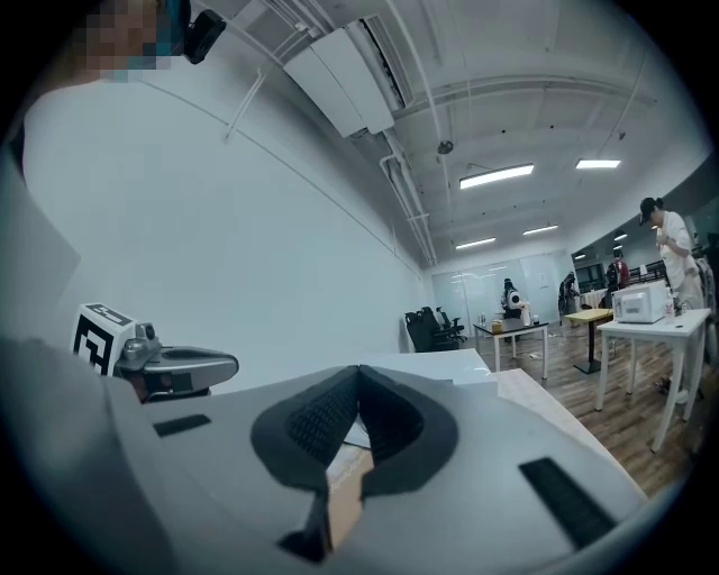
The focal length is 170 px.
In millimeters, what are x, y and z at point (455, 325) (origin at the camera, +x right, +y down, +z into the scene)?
(3013, 1244, 4802)

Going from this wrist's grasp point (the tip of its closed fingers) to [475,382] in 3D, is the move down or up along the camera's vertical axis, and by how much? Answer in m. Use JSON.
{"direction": "down", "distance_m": 0.141}

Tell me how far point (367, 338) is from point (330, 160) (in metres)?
1.700

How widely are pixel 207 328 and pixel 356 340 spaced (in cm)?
98.9

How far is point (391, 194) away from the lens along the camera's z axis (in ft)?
9.719

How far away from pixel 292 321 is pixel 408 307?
8.139 ft

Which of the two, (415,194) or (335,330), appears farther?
(415,194)

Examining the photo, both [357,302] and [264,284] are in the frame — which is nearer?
[264,284]

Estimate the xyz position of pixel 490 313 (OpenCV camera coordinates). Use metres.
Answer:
(4.069, 0.887, 4.449)

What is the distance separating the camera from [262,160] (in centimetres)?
72.2

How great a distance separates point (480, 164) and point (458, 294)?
12.696 feet

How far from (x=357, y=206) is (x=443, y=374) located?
1.776 meters

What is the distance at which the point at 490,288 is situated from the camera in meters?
4.499

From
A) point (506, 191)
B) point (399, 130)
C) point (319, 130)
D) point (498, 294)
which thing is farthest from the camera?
point (498, 294)

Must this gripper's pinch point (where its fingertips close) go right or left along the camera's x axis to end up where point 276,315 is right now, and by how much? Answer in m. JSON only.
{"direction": "left", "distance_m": 0.360}

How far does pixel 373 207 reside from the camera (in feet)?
7.272

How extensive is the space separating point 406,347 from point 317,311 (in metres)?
1.922

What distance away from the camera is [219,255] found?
520 millimetres

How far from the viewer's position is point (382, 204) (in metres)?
2.654

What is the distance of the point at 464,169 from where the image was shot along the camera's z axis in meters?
2.482

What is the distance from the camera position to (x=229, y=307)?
0.532 metres

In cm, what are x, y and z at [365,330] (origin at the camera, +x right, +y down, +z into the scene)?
(5.8, 38.7, 141.4)

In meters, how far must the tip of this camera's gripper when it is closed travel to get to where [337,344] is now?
1.011

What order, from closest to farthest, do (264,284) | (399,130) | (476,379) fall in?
(476,379) < (264,284) < (399,130)

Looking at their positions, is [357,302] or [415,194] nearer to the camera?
[357,302]

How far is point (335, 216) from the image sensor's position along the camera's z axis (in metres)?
1.303

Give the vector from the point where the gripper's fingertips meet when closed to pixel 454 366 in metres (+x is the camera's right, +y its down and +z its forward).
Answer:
(0.255, 0.158, 0.275)
